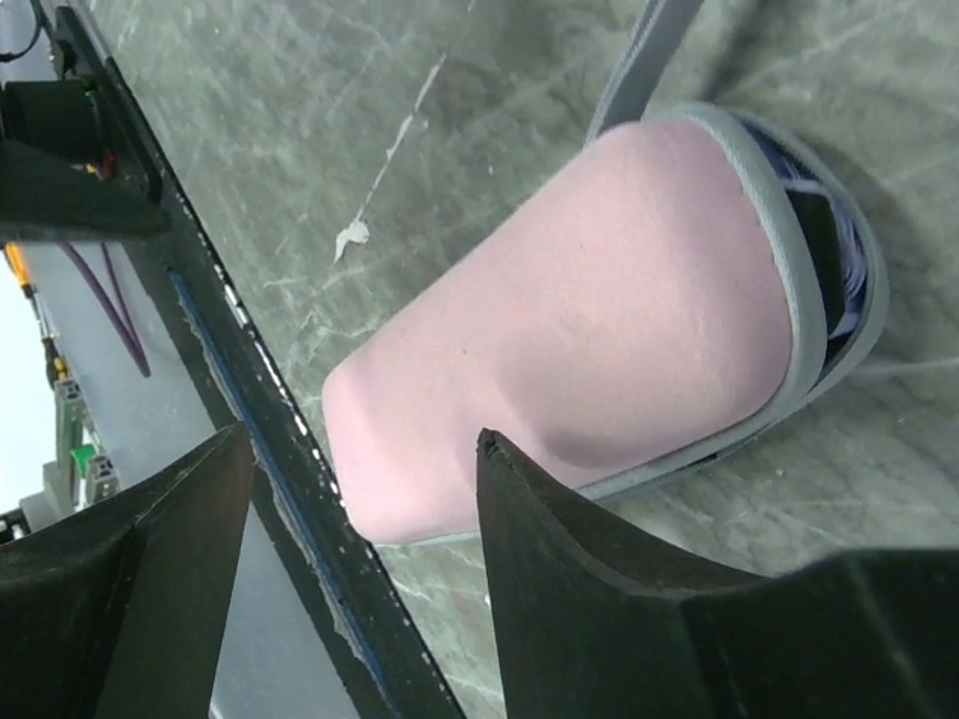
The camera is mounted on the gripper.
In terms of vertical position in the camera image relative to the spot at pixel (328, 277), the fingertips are further down.
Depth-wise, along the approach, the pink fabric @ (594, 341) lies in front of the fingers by 1.2 cm.
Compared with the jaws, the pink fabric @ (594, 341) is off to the right.
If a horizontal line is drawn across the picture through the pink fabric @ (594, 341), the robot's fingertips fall below it.
